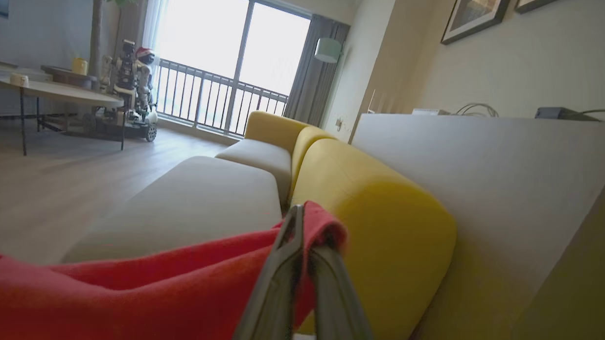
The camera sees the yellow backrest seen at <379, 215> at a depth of 0.5 m.
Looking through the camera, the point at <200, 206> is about 0.8 m away.
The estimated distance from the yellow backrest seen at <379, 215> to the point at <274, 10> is 3.5 m.
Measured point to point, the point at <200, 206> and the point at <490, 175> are 0.8 m apart.
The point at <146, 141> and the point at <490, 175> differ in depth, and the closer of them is the point at <490, 175>.
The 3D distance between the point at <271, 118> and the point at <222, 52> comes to 1.5 m.
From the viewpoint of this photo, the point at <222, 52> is 3.2 m away.
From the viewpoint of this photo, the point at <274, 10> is 3.2 m away.
